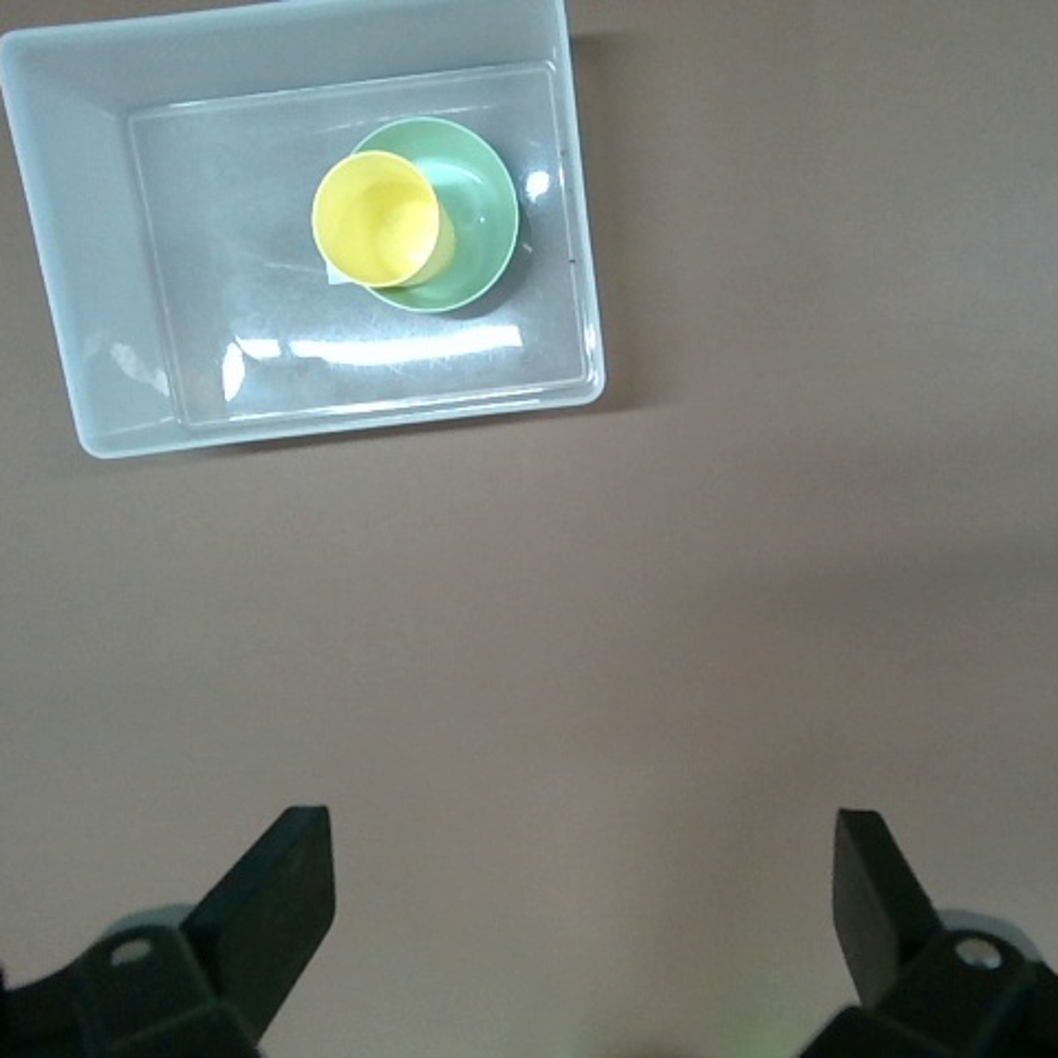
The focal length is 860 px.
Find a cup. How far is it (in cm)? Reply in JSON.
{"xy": [378, 221], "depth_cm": 53.9}
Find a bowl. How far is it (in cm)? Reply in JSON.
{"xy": [477, 212], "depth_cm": 58.7}
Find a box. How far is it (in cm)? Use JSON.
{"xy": [58, 263], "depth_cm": 50.4}
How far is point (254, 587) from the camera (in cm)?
62.8
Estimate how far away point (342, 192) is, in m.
0.515
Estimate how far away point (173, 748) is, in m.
0.649
